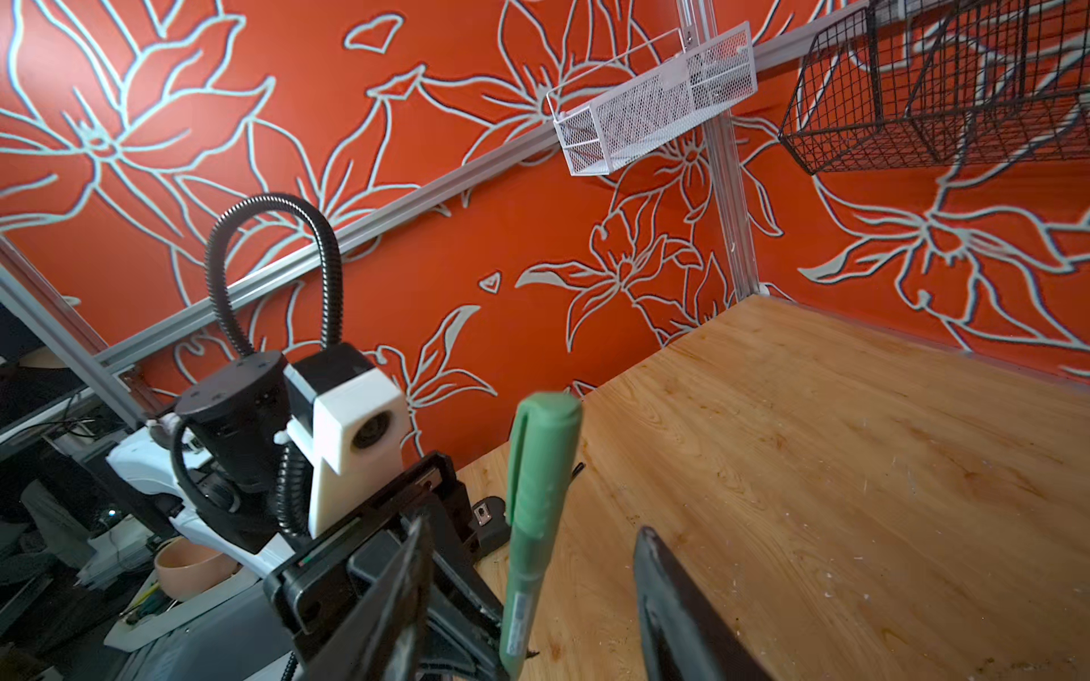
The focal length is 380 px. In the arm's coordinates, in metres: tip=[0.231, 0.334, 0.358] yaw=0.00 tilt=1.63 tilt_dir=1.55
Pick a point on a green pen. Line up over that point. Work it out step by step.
Green pen: at (550, 412)
Spot straight below the gripper: (528, 547)
Error right in the picture ~ 0.018 m
Error up in the picture ~ 0.003 m
Picture right, in the arm's axes = (cos(yaw), sin(yaw)) = (cos(0.00), sin(0.00)) = (1.000, 0.000)
Picture up, in the arm's axes = (-sin(yaw), cos(yaw)) = (0.000, 1.000)
Move = error right * picture right + error up * picture up = 0.018 * (1.000, 0.000) + 0.003 * (0.000, 1.000) = (0.018, 0.003) m
Goal = tip + move = (0.231, 0.334) + (0.018, 0.003) = (0.249, 0.337) m
Distance to move = sqrt(0.018**2 + 0.003**2) = 0.018 m
Lined up already (within 0.02 m)? 0.018 < 0.02, so yes
